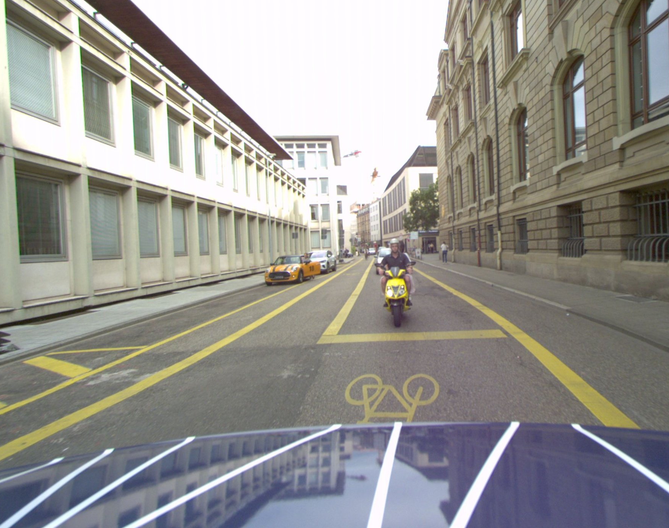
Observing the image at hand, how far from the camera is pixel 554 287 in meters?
10.4

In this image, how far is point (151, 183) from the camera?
48.0 ft

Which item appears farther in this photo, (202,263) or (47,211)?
(202,263)

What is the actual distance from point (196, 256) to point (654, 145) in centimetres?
1701

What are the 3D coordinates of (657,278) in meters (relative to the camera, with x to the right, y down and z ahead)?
(7.12, 0.35, 6.44)

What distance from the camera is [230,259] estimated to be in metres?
20.9

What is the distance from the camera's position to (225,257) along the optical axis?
2046 cm

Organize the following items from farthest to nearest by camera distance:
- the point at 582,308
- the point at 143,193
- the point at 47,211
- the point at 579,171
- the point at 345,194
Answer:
1. the point at 345,194
2. the point at 143,193
3. the point at 47,211
4. the point at 579,171
5. the point at 582,308

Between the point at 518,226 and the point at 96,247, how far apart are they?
52.3 ft

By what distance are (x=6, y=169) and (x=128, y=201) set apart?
382 cm

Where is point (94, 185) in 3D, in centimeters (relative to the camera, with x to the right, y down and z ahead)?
(-711, -243, 1211)

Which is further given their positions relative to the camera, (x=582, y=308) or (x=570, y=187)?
(x=570, y=187)

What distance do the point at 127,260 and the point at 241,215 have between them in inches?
383

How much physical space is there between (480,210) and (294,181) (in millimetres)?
20656

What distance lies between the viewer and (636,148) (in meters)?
7.11

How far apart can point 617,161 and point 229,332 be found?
10349 millimetres

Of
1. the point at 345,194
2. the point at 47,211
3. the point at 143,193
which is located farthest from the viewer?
the point at 345,194

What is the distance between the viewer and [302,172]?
4272cm

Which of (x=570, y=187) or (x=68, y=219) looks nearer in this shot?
(x=570, y=187)

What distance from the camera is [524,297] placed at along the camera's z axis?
9402 mm

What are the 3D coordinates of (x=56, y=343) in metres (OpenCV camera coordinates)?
(-5.36, 1.56, 8.17)

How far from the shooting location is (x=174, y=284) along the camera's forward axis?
15.4 metres

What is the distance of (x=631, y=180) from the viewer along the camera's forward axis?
277 inches
